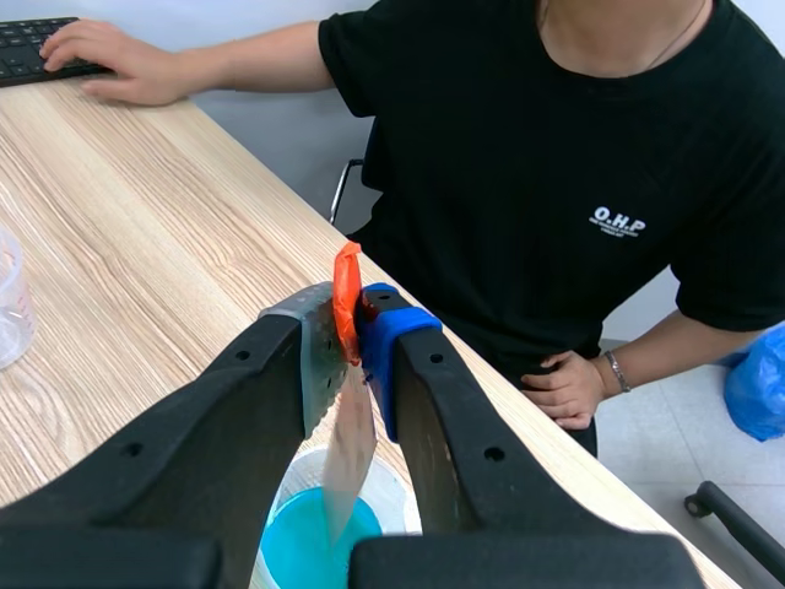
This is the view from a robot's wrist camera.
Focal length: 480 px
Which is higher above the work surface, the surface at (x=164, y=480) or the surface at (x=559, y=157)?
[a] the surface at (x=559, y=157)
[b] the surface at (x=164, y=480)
b
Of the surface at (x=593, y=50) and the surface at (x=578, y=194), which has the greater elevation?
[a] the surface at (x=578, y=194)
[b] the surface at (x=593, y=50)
b
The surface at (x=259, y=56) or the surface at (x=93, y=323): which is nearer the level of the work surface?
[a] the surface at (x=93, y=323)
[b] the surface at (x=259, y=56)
a
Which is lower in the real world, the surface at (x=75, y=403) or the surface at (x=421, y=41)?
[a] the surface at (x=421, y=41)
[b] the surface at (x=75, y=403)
b
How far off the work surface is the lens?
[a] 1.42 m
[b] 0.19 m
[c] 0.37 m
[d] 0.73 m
c
